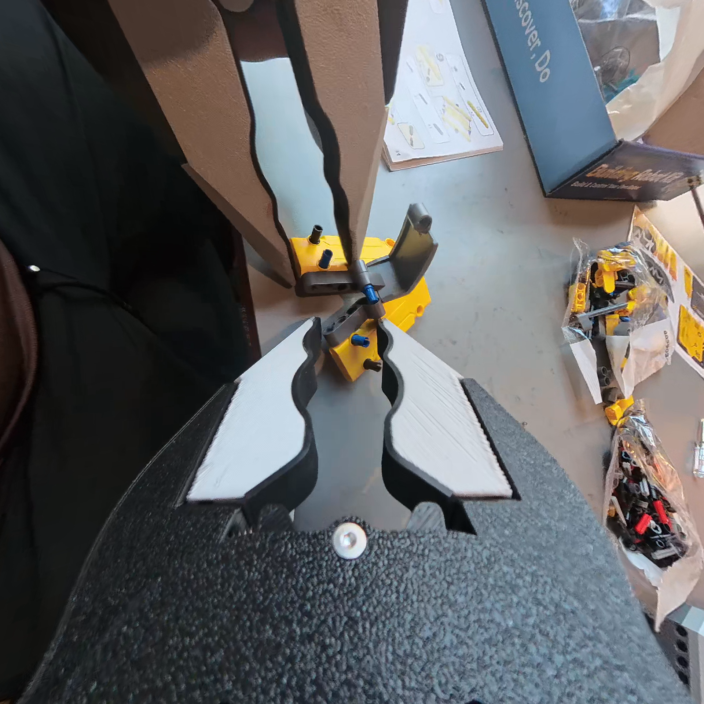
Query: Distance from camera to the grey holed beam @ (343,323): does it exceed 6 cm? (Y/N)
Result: Y
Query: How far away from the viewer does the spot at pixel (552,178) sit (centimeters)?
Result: ~25 cm
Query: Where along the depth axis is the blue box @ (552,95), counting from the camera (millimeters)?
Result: ~239 mm
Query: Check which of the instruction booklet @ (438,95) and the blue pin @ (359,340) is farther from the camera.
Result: the instruction booklet
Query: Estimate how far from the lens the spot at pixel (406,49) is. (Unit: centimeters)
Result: ~22 cm
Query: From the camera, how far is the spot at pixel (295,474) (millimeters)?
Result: ~68 mm
